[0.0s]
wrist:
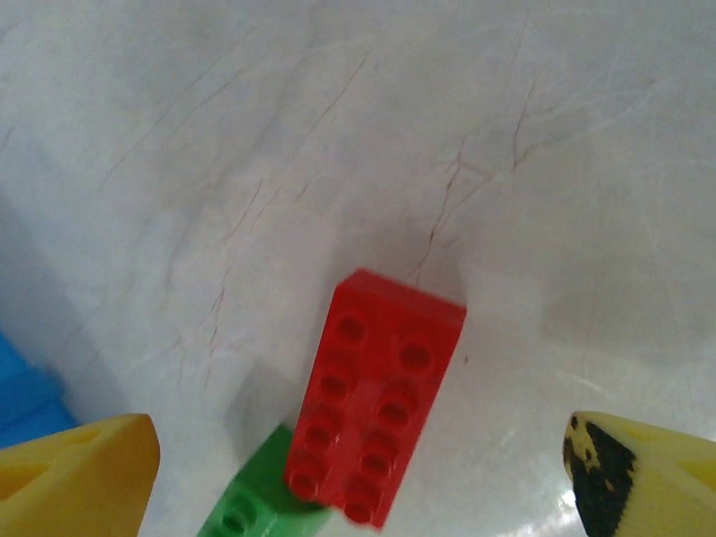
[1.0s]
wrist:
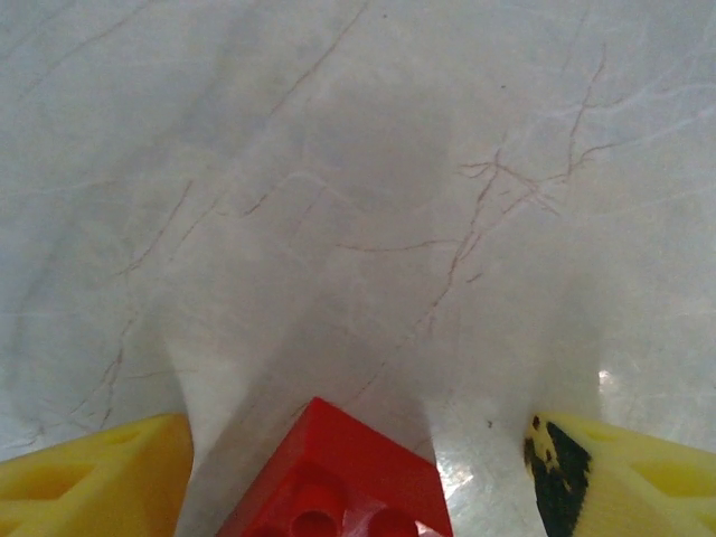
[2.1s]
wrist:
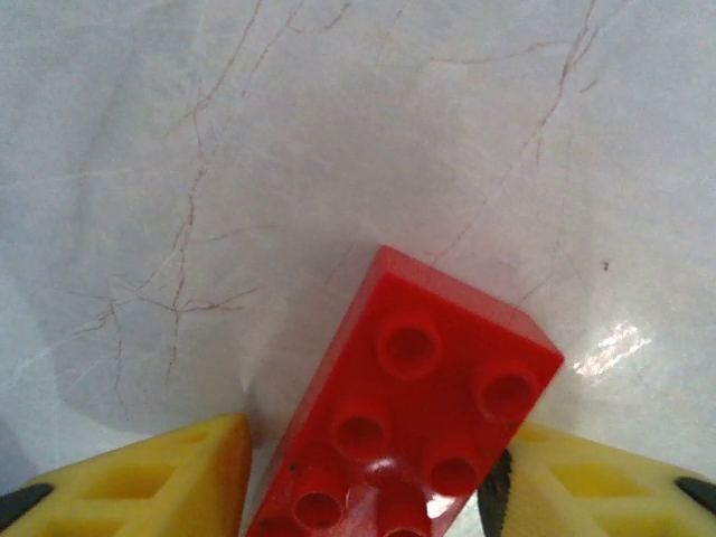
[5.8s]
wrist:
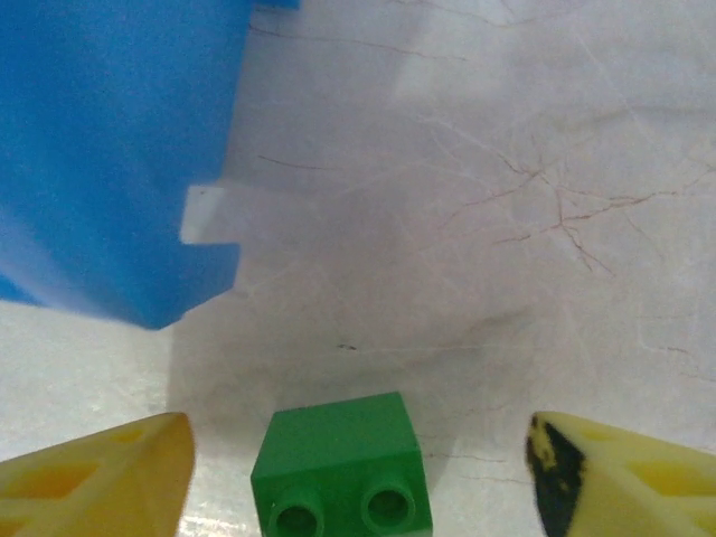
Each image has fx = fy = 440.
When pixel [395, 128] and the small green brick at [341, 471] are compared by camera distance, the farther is pixel [395, 128].
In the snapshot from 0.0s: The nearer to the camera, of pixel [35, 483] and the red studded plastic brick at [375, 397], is pixel [35, 483].
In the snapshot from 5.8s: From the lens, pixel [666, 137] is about one hundred three millimetres away.
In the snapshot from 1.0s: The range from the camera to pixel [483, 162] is seventy-nine millimetres.
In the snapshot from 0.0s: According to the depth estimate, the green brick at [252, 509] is one hundred nineteen millimetres from the camera.
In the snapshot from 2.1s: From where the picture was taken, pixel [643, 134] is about seventy-five millimetres away.
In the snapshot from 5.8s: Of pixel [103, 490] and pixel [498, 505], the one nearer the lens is pixel [103, 490].
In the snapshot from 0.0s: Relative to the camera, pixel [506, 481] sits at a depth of one hundred twenty-five millimetres.
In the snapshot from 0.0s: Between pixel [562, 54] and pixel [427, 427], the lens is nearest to pixel [562, 54].
